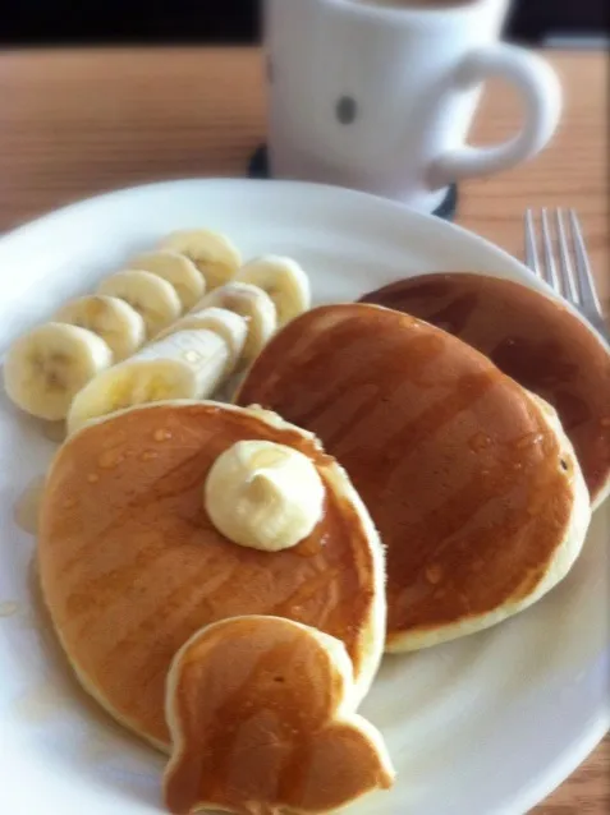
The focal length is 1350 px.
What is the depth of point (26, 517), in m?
0.425
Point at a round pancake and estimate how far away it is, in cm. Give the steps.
Position in the image: (432, 463)
Edges: (310, 312), (540, 595)
Size in the image = √((540 − 310)² + (595 − 312)²) = 365 px
True size ≈ 11.3 cm
Distance = focal length × true size ÷ size in the image = 1350 × 11.3 ÷ 365 = 41.8 cm
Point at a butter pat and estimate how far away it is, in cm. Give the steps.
Position in the image: (264, 496)
Edges: (206, 479), (322, 511)
Size in the image = √((322 − 206)² + (511 − 479)²) = 120 px
True size ≈ 3.5 cm
Distance = focal length × true size ÷ size in the image = 1350 × 3.5 ÷ 120 = 39.4 cm
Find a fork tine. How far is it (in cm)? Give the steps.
Position in the image: (583, 267)
Edges: (570, 210), (600, 316)
Size in the image = √((600 − 570)² + (316 − 210)²) = 110 px
True size ≈ 4.3 cm
Distance = focal length × true size ÷ size in the image = 1350 × 4.3 ÷ 110 = 52.8 cm
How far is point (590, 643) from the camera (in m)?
0.406
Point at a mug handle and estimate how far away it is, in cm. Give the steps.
Position in the image: (535, 104)
Edges: (446, 185), (536, 55)
Size in the image = √((536 − 446)² + (185 − 55)²) = 158 px
True size ≈ 5.8 cm
Distance = focal length × true size ÷ size in the image = 1350 × 5.8 ÷ 158 = 49.6 cm
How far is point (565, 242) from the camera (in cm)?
56.1
